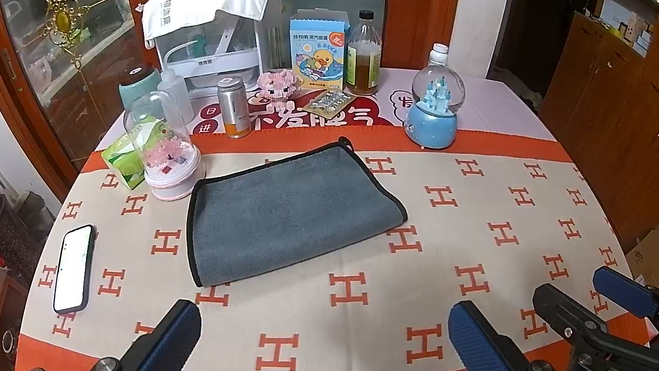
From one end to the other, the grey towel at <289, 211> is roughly 0.297 m.
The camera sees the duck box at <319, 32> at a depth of 0.548 m.
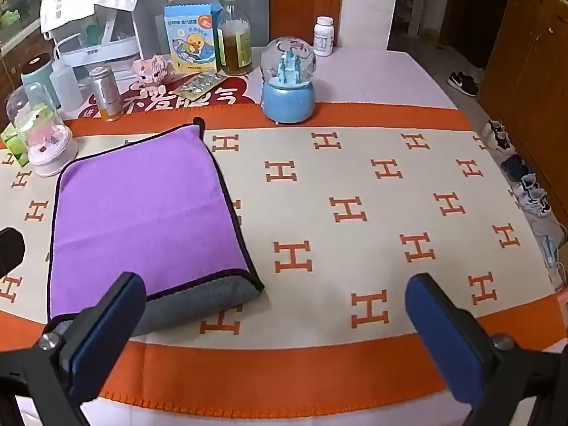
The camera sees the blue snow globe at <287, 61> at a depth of 0.505 m.
